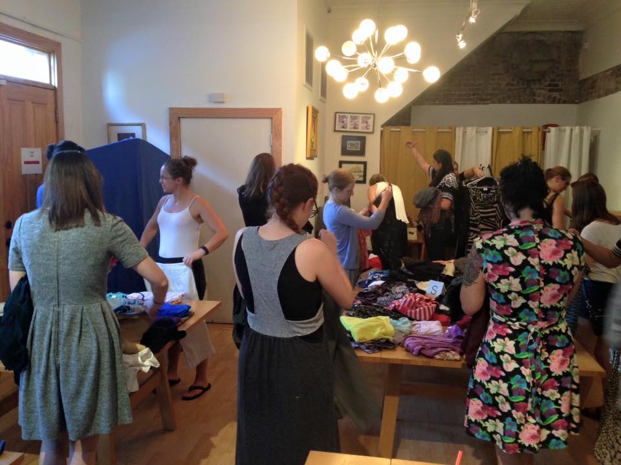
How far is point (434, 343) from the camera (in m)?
2.500
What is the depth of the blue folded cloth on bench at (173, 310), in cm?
263.7
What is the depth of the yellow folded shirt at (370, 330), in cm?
254.7
